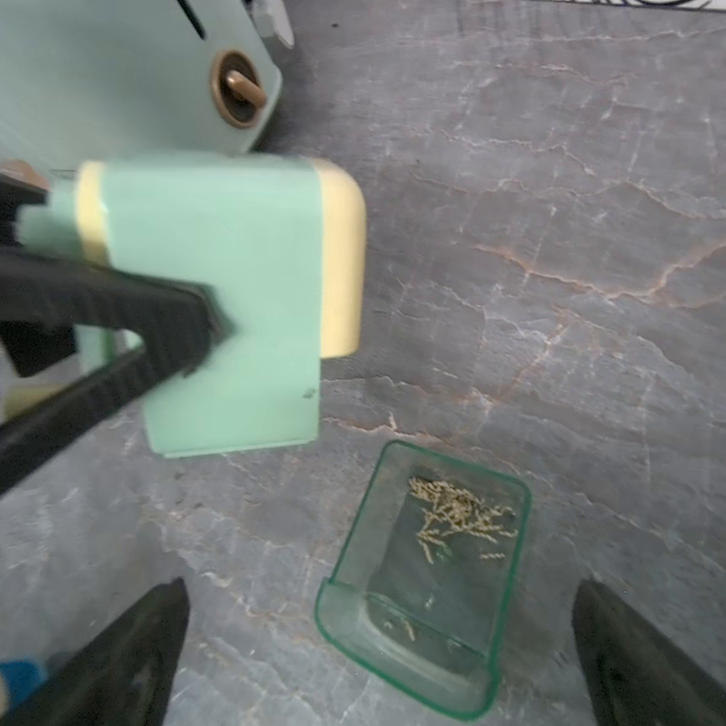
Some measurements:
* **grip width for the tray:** 6.4 centimeters
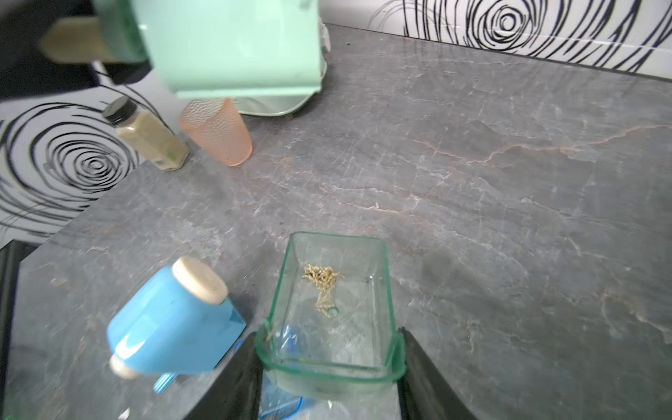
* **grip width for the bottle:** 5.7 centimeters
